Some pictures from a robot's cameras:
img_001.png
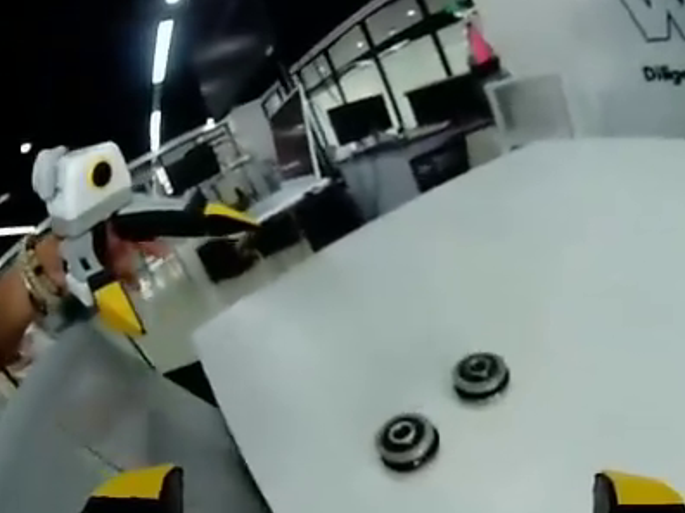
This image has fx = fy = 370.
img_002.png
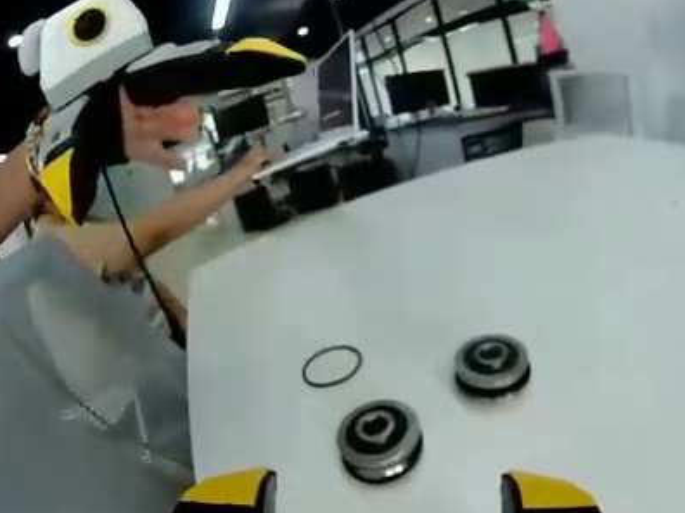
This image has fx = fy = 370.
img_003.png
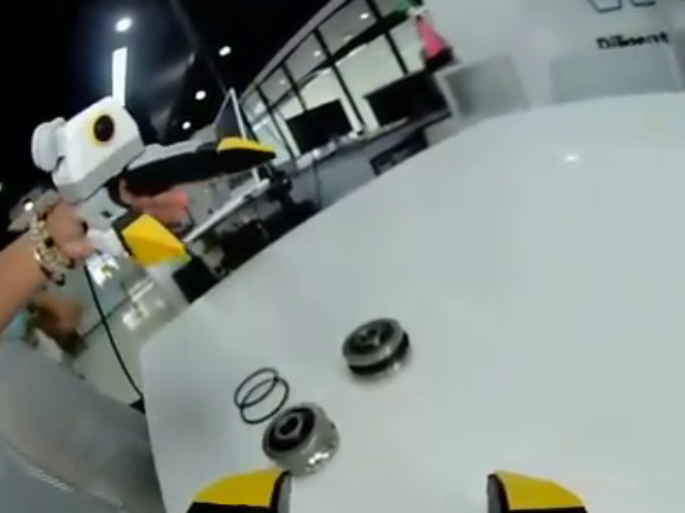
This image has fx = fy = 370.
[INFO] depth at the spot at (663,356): 0.12 meters
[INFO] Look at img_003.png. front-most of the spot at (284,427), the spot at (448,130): the spot at (284,427)
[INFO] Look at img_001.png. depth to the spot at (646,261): 0.30 meters
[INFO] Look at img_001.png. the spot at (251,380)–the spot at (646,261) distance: 0.47 meters
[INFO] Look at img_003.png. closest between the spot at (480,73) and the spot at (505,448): the spot at (505,448)
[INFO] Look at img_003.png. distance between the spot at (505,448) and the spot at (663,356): 0.09 meters
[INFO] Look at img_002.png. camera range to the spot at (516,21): 2.66 meters
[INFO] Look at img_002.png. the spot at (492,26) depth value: 2.92 meters
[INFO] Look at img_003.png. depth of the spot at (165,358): 0.46 meters
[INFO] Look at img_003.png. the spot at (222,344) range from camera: 0.39 meters
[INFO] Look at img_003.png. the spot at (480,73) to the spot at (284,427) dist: 1.83 meters
